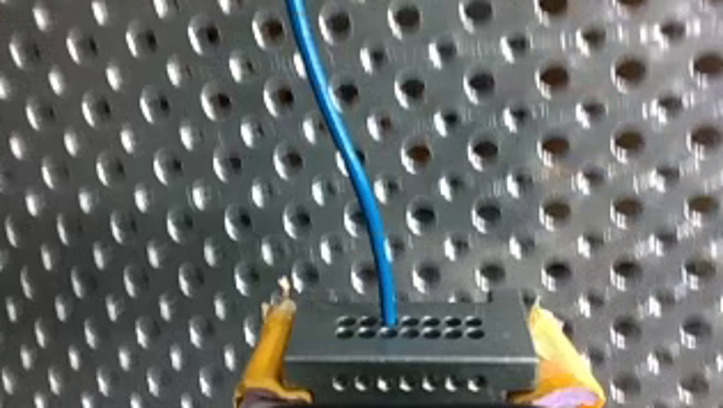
Operator: Looking at this photo, what's the depth of the connector located at 411,354?
a. 6.8cm
b. 4.4cm
c. 10.7cm
Robot: c. 10.7cm
Operator: What is the range offset of pixel 115,191 behind pixel 457,30?
a. 3.8cm
b. 6.8cm
Robot: a. 3.8cm
Operator: Measure how far pixel 692,170 and the connector located at 411,354 are from each other.
a. 6.4cm
b. 12.4cm
Robot: b. 12.4cm
Operator: From the camera, how far is pixel 657,267?
a. 40.8cm
b. 169.0cm
c. 20.0cm
d. 83.0cm
Robot: c. 20.0cm
Operator: As seen in the photo, which lies farther from the camera: pixel 65,92 or pixel 692,170?
a. pixel 692,170
b. pixel 65,92
Robot: b. pixel 65,92
Operator: What's the depth of pixel 593,159 in this frame?
a. 32.4cm
b. 19.5cm
Robot: b. 19.5cm
Operator: I want to know how far pixel 141,198 is from the camera.
a. 11.0cm
b. 23.2cm
Robot: b. 23.2cm
